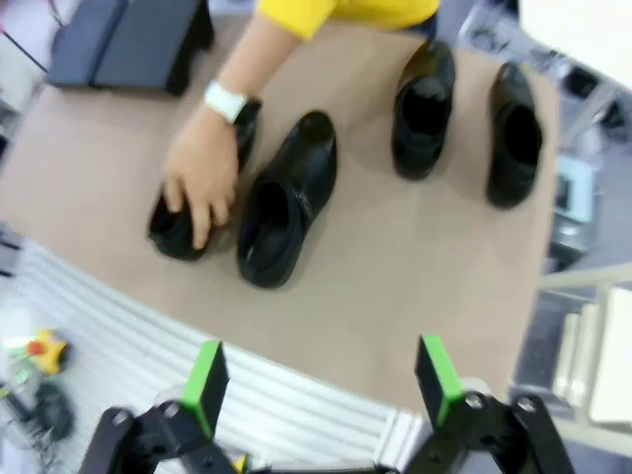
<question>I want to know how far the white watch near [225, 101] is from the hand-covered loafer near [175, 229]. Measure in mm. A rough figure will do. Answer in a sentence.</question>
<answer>From the white watch near [225, 101] to the hand-covered loafer near [175, 229] it is 177 millimeters.</answer>
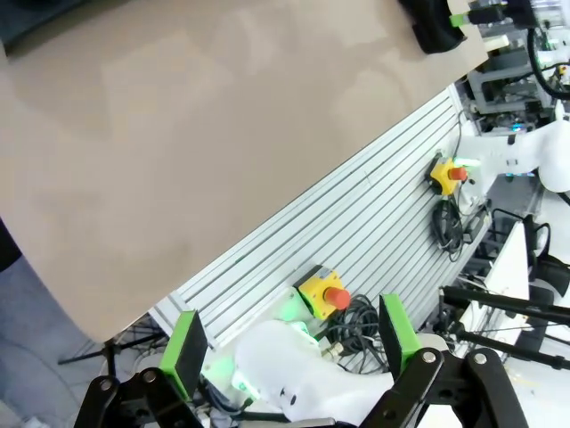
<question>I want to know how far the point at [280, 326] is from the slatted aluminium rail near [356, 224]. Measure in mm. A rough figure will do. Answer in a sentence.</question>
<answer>From the point at [280, 326] to the slatted aluminium rail near [356, 224] it is 285 millimeters.</answer>
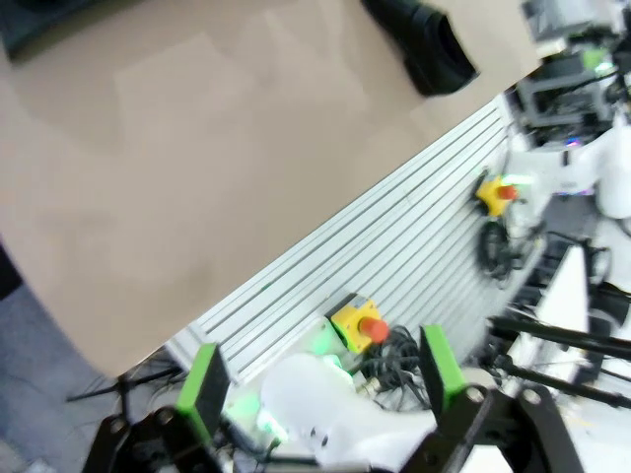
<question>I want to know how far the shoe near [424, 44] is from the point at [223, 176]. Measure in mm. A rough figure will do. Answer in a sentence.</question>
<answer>From the shoe near [424, 44] to the point at [223, 176] it is 340 millimeters.</answer>
